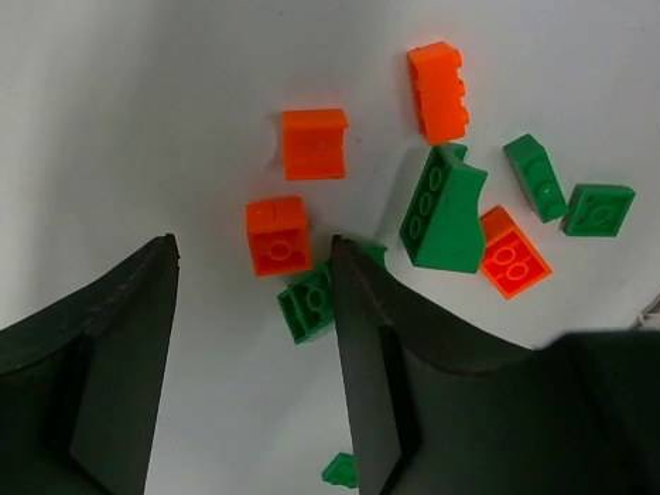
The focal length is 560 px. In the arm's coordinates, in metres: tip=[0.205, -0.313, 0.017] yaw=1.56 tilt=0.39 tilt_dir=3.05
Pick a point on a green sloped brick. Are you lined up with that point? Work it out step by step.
Green sloped brick: at (338, 473)
Going straight down, the gripper lands at: (251, 249)
Error right in the image ~ 0.031 m
Error up in the image ~ -0.122 m
Image right, in the arm's axes = (cos(yaw), sin(yaw)) = (cos(1.56), sin(1.56)) = (0.011, 1.000)
Image up, in the arm's axes = (-sin(yaw), cos(yaw)) = (-1.000, 0.011)
Move = error right * image right + error up * image up = 0.031 * (0.011, 1.000) + (-0.122) * (-1.000, 0.011) = (0.122, 0.030) m
Target = tip + move = (0.205, -0.313) + (0.122, 0.030) = (0.327, -0.283) m
Length of the move = sqrt(0.122**2 + 0.030**2) = 0.126 m
Lined up (within 0.02 m)? 0.126 >= 0.02, so no
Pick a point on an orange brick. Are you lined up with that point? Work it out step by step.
Orange brick: at (515, 265)
Going straight down, the gripper lands at: (251, 249)
Error right in the image ~ 0.076 m
Error up in the image ~ -0.011 m
Image right, in the arm's axes = (cos(yaw), sin(yaw)) = (cos(1.56), sin(1.56)) = (0.011, 1.000)
Image up, in the arm's axes = (-sin(yaw), cos(yaw)) = (-1.000, 0.011)
Move = error right * image right + error up * image up = 0.076 * (0.011, 1.000) + (-0.011) * (-1.000, 0.011) = (0.012, 0.076) m
Target = tip + move = (0.205, -0.313) + (0.012, 0.076) = (0.217, -0.237) m
Length of the move = sqrt(0.012**2 + 0.076**2) = 0.077 m
Lined up (within 0.02 m)? 0.077 >= 0.02, so no
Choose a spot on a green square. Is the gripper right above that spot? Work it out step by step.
Green square: at (599, 207)
Going straight down, the gripper lands at: (251, 249)
Error right in the image ~ 0.101 m
Error up in the image ~ 0.004 m
Image right, in the arm's axes = (cos(yaw), sin(yaw)) = (cos(1.56), sin(1.56)) = (0.011, 1.000)
Image up, in the arm's axes = (-sin(yaw), cos(yaw)) = (-1.000, 0.011)
Move = error right * image right + error up * image up = 0.101 * (0.011, 1.000) + 0.004 * (-1.000, 0.011) = (-0.003, 0.101) m
Target = tip + move = (0.205, -0.313) + (-0.003, 0.101) = (0.202, -0.212) m
Length of the move = sqrt((-0.003)**2 + 0.101**2) = 0.101 m
Lined up (within 0.02 m)? 0.101 >= 0.02, so no
